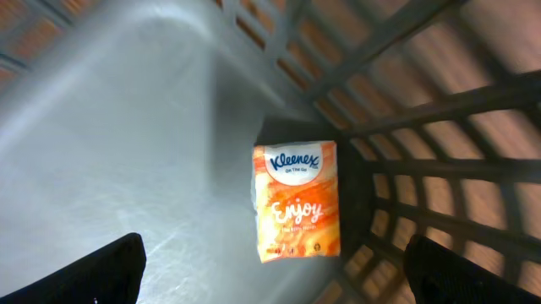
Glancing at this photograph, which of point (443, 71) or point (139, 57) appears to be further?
point (139, 57)

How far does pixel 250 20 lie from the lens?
0.17m

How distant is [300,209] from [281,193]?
0.050 feet

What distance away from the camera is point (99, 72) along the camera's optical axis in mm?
178

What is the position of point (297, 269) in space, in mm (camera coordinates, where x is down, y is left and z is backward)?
(86, -18, -199)

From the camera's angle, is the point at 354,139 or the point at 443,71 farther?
the point at 354,139

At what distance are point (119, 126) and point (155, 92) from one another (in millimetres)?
32

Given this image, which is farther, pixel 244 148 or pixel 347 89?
pixel 244 148

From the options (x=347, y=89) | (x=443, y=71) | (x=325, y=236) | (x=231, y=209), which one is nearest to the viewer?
(x=443, y=71)

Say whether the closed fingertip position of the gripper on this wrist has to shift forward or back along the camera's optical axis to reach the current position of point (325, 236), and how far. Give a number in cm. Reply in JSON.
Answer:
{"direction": "forward", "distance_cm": 7.5}

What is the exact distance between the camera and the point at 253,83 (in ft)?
0.63

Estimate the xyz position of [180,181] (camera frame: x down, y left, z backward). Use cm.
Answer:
(2.0, 6.3, -18.7)

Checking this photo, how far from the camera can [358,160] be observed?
0.19 m

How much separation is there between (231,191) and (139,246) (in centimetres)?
10.0

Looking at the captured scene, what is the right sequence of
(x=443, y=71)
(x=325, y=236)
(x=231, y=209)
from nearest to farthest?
(x=443, y=71) < (x=325, y=236) < (x=231, y=209)

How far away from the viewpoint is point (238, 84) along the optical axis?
0.629ft

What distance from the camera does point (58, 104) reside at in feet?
0.58

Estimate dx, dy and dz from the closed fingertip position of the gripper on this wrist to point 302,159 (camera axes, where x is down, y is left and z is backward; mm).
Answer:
(-30, -19, -73)

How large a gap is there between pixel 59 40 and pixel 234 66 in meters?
0.11

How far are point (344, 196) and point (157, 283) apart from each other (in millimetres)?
142

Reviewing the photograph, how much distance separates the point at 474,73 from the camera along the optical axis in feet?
0.30

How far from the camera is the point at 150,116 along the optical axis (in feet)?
0.60

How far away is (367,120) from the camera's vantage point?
0.15 metres

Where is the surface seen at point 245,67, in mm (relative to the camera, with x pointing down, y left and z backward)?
(-60, 19, -192)

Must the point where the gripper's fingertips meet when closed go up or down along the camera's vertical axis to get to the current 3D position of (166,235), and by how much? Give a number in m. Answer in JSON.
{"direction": "down", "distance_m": 0.023}

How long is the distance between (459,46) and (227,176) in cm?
14.7

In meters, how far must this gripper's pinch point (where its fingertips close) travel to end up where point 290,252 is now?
0.08
